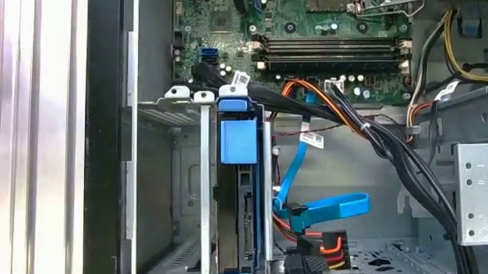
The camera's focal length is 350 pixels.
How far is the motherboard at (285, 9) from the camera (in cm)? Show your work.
True size ≈ 24.5 cm
Edges: (174, 8), (414, 12)
Size in the image = √((414 - 174)² + (12 - 8)²) = 240 px
Depth = focal length · true size / size in the image = 350 · 24.5 / 240 = 35.7 cm
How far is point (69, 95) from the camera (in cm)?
37.2
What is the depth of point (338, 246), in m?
0.215
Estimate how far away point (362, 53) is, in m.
0.358
